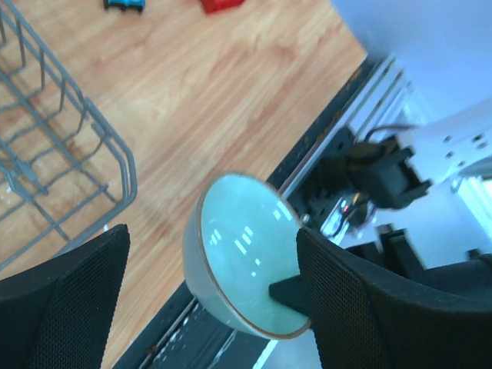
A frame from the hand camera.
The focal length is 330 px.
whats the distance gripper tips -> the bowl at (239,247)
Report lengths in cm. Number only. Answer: 11.9
